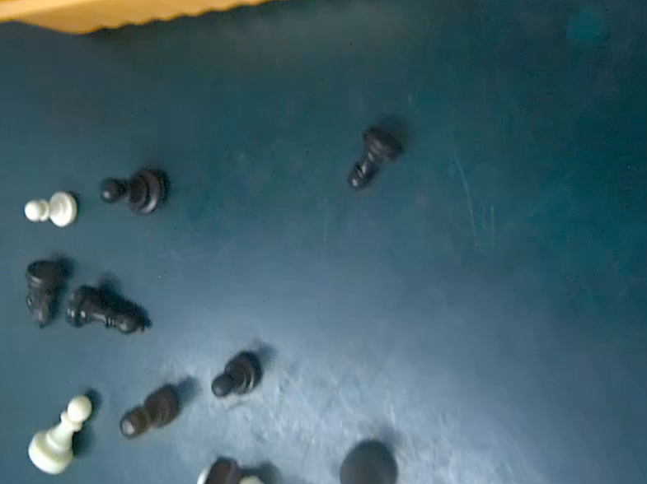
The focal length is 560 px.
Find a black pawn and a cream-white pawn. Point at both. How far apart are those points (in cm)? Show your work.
Black pawn: at (161, 407), depth ≈ 25.7 cm
Cream-white pawn: at (51, 452), depth ≈ 27.3 cm
Offset across the image ≈ 6.4 cm
Depth offset = 27.3 − 25.7 = 1.6 cm
Straight-line distance = √(offset across the image² + depth offset²) = √(6.4² + 1.6²) = 6.6 cm
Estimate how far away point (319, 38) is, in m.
0.245
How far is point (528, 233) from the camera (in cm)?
20.8
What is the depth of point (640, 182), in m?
0.195
